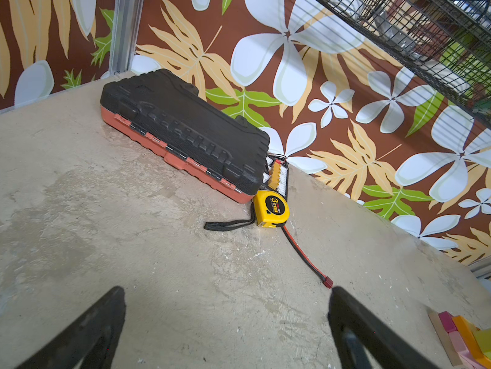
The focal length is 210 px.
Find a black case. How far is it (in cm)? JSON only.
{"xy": [153, 99], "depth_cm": 32.2}
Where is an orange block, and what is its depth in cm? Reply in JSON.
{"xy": [466, 328], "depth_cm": 32.4}
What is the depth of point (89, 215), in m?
0.217
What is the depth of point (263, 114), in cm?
53.5
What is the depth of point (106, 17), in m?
0.422
